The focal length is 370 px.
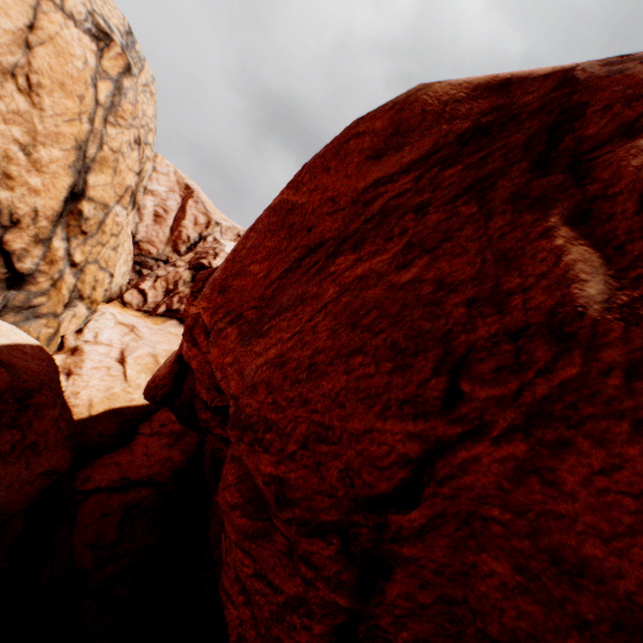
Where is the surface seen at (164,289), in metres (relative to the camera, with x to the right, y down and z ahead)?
(-12.36, -2.51, 28.82)

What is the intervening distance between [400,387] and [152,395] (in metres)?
13.5

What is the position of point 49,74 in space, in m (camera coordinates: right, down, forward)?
(-11.76, -10.66, 15.83)

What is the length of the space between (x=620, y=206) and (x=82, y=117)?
22.3 m

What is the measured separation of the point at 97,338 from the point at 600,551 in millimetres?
24946

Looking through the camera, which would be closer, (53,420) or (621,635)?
(621,635)

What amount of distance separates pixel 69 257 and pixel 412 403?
22667 millimetres

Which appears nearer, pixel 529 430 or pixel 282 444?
pixel 529 430

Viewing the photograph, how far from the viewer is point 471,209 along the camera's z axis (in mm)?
4132

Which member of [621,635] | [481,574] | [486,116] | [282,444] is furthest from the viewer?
[486,116]

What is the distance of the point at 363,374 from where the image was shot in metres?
3.84

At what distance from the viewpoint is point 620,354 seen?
2806 mm

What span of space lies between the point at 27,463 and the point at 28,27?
17.1 meters

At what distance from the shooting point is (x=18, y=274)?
1805 cm

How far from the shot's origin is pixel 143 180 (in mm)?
25667

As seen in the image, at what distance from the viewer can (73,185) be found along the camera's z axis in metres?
18.8

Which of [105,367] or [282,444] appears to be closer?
[282,444]

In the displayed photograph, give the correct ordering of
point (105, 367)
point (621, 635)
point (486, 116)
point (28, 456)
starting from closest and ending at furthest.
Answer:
point (621, 635), point (486, 116), point (28, 456), point (105, 367)

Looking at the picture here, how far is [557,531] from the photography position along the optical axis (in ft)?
9.02

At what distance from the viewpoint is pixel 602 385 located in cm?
278

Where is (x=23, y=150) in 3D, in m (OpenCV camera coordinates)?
(-13.04, -7.49, 15.94)

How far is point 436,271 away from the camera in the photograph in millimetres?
3916

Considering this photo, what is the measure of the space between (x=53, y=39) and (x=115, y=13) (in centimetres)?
729
